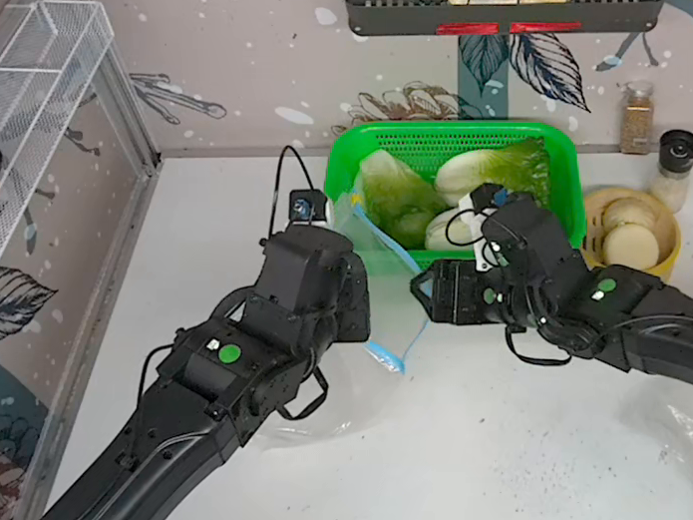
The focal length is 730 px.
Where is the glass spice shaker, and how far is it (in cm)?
(637, 102), 120.4 cm
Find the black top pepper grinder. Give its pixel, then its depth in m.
(679, 149), 1.081 m
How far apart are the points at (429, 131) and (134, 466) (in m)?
0.77
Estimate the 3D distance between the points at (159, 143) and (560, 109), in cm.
70.1
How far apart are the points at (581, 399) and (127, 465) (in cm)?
61.7
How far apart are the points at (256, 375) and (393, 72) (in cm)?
74.8
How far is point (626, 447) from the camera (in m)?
0.91
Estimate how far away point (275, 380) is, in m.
0.52
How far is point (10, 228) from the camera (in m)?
0.74
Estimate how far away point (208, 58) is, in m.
1.15
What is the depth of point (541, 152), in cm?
110.4
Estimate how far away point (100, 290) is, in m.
1.12
